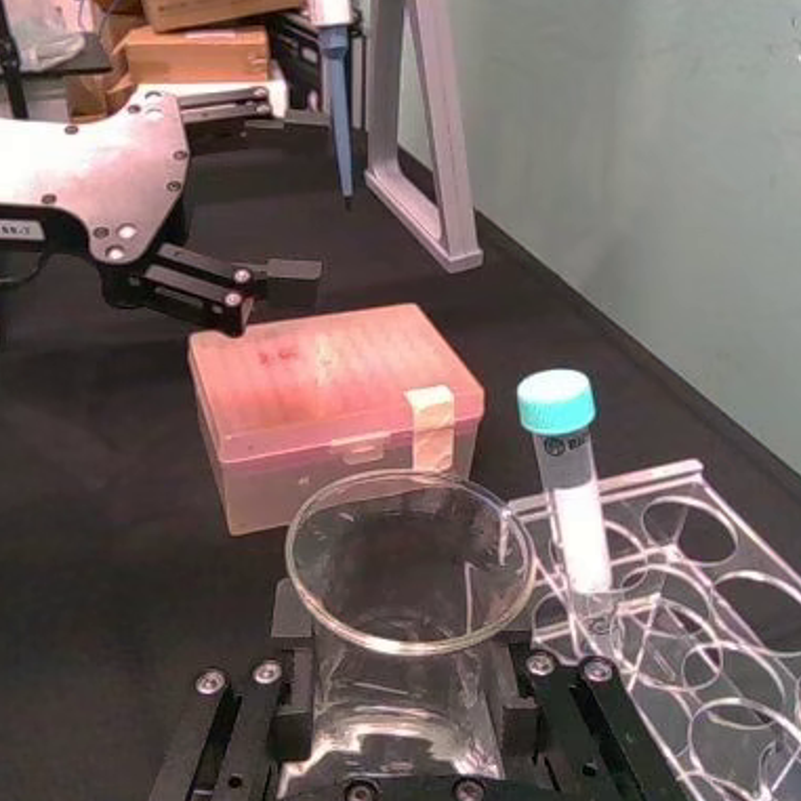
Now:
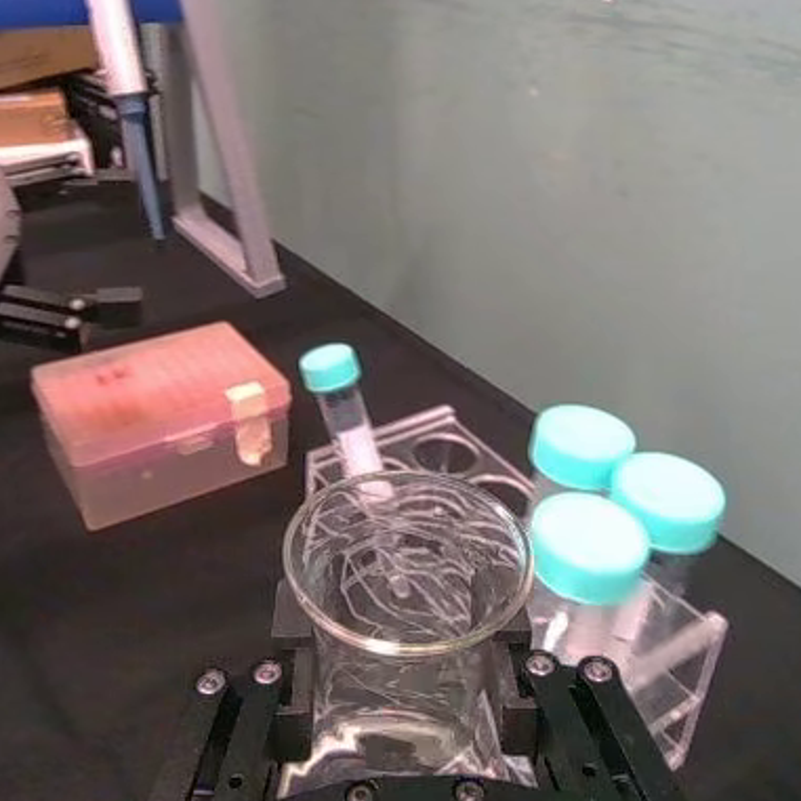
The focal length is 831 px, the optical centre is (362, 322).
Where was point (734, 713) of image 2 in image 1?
out of view
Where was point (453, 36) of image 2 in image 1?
out of view
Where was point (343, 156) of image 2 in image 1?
[553, 118]
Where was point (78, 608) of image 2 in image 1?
[207, 634]
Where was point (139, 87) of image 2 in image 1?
[345, 18]
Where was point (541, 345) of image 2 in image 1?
[763, 356]
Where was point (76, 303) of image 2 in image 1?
[241, 275]
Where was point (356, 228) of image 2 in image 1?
[557, 198]
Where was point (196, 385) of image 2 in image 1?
[373, 381]
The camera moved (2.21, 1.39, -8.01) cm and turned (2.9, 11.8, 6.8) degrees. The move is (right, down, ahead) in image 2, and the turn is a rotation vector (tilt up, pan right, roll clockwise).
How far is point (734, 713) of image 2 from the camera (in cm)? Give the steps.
In image 1: out of view, so can't triangulate
Depth ≈ 32.8 cm
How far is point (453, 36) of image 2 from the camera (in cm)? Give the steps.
In image 1: out of view, so can't triangulate
Depth ≈ 100.6 cm
